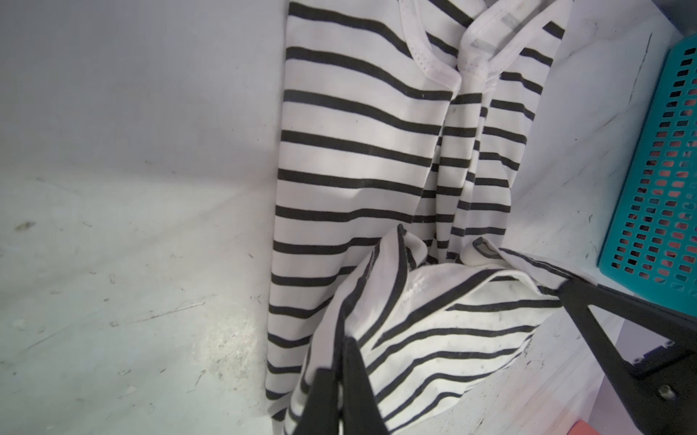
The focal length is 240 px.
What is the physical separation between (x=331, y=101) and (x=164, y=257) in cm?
11.0

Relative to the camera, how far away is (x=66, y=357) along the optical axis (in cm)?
11.1

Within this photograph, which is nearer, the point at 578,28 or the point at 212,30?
the point at 212,30

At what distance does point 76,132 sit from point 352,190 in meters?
0.120

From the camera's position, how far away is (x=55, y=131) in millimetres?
93

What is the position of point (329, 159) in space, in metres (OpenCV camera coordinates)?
(-0.008, -0.028, 0.131)

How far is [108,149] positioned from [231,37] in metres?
0.069

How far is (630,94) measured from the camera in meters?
0.276

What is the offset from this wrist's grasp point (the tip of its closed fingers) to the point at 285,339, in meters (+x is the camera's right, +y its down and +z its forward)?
(-0.037, 0.022, 0.057)

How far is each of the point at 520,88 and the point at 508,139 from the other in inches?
1.33

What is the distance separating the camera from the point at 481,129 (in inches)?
6.39

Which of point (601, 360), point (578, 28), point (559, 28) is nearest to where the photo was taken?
point (601, 360)

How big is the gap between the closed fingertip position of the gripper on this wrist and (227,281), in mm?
76

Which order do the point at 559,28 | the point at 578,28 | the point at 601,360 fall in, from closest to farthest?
the point at 601,360
the point at 559,28
the point at 578,28

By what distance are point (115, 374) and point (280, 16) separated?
18.3cm

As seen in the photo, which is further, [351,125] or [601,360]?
[601,360]

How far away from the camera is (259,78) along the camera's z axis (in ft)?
0.387

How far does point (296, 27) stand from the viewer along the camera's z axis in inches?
4.64

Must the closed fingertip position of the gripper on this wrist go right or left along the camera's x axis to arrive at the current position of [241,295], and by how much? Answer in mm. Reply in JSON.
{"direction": "left", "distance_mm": 58}

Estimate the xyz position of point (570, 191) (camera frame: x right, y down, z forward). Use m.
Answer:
(0.249, -0.024, 0.268)

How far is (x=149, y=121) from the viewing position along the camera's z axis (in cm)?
10.5

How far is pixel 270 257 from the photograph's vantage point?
14.1cm

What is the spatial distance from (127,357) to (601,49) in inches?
16.93

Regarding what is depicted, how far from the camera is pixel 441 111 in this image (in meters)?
0.149

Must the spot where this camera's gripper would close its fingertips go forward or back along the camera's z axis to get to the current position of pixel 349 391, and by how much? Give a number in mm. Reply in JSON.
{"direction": "back", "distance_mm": 27}

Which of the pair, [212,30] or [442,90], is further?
[442,90]

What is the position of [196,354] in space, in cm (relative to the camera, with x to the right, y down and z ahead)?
(-8.2, 7.3, 13.5)
